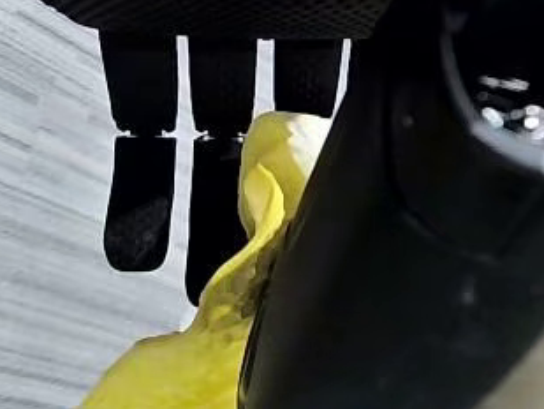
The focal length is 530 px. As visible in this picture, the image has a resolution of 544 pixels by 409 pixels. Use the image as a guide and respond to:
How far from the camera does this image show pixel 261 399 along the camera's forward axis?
8.6 centimetres

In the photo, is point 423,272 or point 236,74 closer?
point 423,272

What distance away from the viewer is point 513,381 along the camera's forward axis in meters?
0.070

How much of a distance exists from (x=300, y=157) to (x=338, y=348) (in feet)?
0.156

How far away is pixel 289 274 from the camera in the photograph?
7.6cm

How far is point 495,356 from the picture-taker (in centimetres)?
6.5

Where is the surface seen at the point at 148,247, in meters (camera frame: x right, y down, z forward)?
(-0.034, 0.012, 0.149)

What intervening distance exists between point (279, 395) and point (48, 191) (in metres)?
0.931

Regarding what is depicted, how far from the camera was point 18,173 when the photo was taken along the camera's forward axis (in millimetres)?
909

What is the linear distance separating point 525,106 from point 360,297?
0.094 ft

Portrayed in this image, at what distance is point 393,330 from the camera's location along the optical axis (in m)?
0.066

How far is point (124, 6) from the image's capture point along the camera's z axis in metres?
0.083

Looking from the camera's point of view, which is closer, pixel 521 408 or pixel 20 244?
pixel 521 408

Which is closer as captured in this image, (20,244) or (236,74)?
(236,74)

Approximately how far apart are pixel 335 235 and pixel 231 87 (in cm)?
8.8

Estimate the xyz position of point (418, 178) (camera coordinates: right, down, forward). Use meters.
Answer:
(0.015, -0.003, 0.055)

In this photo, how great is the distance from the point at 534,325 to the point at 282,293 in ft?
0.108

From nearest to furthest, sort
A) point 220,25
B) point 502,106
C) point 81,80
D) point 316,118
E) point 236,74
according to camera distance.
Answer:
point 502,106
point 220,25
point 316,118
point 236,74
point 81,80

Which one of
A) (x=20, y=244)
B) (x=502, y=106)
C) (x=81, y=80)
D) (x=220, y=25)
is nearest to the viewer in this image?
(x=502, y=106)

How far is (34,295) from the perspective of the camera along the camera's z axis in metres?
0.816

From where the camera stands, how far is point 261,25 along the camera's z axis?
8.8 cm

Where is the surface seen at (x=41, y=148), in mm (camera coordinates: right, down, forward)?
(-416, -101, 968)
